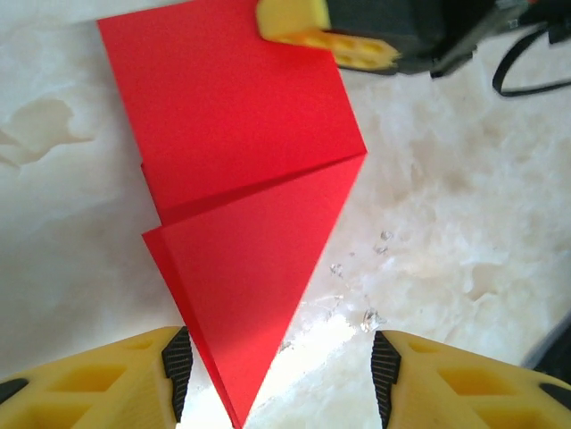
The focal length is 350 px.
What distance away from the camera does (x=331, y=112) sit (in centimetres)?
16.3

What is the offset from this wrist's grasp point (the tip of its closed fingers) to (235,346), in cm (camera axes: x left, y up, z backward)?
(2.0, -2.1, -5.6)

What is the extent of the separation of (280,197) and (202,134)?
1.76 inches

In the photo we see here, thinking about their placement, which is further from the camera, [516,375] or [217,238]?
[217,238]

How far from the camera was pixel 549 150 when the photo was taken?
1.097 ft

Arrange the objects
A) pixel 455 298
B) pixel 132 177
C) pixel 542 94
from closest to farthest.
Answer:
pixel 132 177
pixel 455 298
pixel 542 94

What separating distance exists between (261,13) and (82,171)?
114 millimetres

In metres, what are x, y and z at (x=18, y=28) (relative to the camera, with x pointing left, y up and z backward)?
(0.128, 0.093, -0.170)

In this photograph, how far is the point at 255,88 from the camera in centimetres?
16.1

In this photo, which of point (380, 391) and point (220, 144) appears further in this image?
point (220, 144)

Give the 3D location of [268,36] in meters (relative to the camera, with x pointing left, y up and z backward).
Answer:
(0.005, 0.082, -0.158)

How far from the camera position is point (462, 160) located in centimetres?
28.3

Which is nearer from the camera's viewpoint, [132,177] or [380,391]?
[380,391]

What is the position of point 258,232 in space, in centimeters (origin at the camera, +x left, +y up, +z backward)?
(0.9, -0.7, -15.2)

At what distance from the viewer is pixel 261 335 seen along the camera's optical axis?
154 mm

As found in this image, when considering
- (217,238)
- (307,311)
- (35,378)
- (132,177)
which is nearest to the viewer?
(35,378)

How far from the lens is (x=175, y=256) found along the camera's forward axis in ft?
0.46

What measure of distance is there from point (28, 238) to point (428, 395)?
0.567 feet

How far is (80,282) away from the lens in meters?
0.17

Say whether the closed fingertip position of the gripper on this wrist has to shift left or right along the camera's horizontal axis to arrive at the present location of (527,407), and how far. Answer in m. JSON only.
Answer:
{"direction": "right", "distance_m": 0.040}

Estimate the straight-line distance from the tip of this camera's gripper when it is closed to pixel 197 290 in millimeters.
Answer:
61

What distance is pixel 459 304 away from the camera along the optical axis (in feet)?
0.84

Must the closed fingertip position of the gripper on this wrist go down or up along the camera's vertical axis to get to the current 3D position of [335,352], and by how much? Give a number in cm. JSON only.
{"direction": "down", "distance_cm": 4.7}

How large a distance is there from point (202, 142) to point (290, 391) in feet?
0.47

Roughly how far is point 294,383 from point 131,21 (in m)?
0.20

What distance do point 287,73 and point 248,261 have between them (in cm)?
8.8

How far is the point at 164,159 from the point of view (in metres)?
0.15
